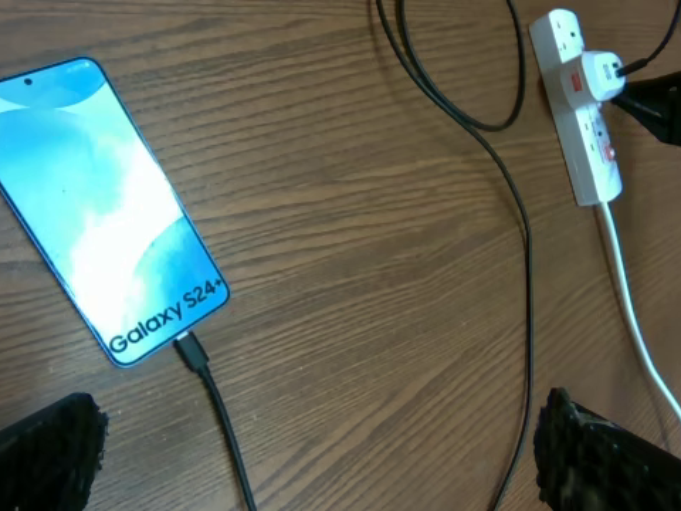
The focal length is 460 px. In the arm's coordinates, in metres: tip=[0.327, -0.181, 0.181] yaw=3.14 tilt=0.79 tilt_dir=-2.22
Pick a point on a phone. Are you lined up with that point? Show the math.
Phone: pixel (46, 122)
Spot straight below the gripper: (146, 359)
Error right in the image: about -0.058 m
Error up in the image: about 0.122 m
Image right, in the arm's axes = (cos(yaw), sin(yaw)) = (cos(3.14), sin(3.14)) = (-1.000, 0.002)
Image up, in the arm's axes = (-sin(yaw), cos(yaw)) = (-0.002, -1.000)
Move = error right * image right + error up * image up = -0.058 * (-1.000, 0.002) + 0.122 * (-0.002, -1.000) = (0.058, -0.122) m
Goal = tip + move = (0.327, -0.181) + (0.058, -0.122) = (0.385, -0.303) m
Distance to move = sqrt(0.058^2 + (-0.122)^2) = 0.135 m
Lined up (within 0.02 m)? 0.135 >= 0.02, so no
